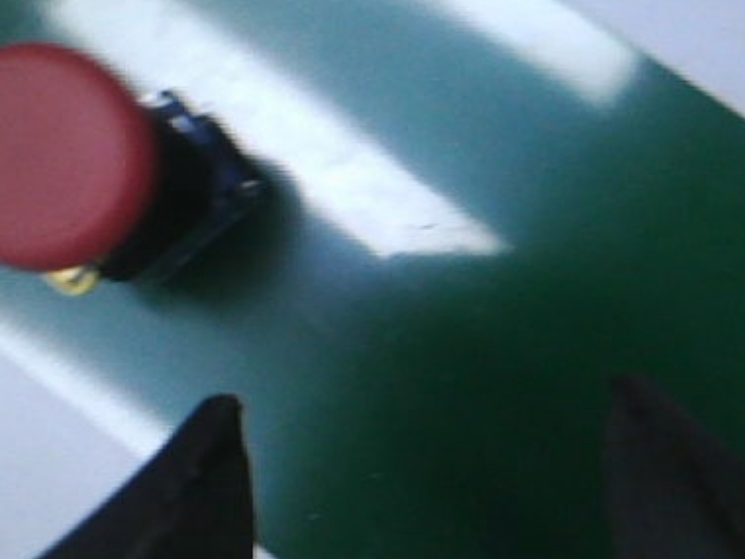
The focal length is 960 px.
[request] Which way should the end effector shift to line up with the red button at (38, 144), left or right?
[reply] left
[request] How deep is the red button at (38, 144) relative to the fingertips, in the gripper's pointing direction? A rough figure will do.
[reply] 2 cm
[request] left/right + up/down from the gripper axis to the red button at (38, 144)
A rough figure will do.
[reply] left by 5 cm and up by 3 cm
